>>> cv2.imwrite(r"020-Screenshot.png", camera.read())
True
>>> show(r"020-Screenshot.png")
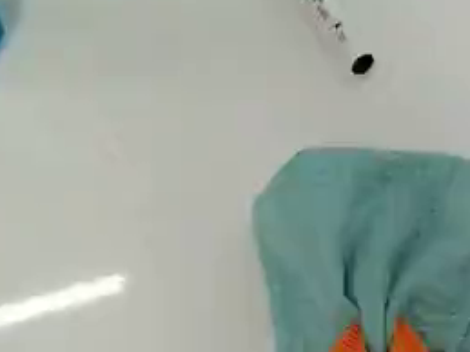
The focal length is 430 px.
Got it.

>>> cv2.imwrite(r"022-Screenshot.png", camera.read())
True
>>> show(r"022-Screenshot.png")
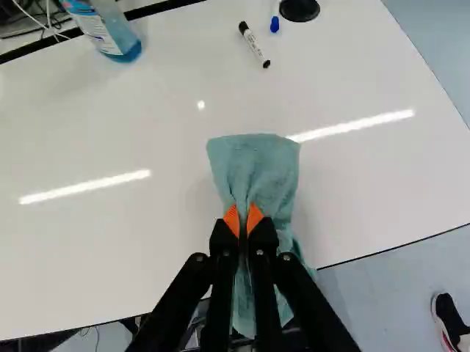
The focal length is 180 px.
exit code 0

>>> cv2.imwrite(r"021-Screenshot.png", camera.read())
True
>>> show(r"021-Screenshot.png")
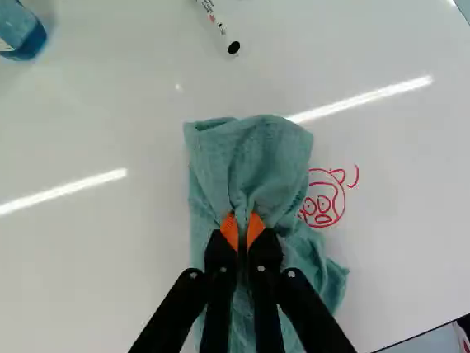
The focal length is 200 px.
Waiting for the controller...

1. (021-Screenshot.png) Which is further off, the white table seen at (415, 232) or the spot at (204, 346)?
white table seen at (415, 232)
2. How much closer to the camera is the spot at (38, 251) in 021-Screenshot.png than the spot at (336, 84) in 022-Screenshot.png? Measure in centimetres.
10.2
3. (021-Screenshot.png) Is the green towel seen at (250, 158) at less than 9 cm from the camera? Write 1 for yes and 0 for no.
0
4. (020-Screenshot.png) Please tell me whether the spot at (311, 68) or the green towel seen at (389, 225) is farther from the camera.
spot at (311, 68)
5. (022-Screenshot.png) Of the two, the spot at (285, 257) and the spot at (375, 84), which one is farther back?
spot at (375, 84)
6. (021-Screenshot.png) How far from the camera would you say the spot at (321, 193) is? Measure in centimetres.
21.1
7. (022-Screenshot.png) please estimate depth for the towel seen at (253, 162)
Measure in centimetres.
15.9
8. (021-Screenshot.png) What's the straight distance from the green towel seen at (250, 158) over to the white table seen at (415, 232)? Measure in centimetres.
19.6
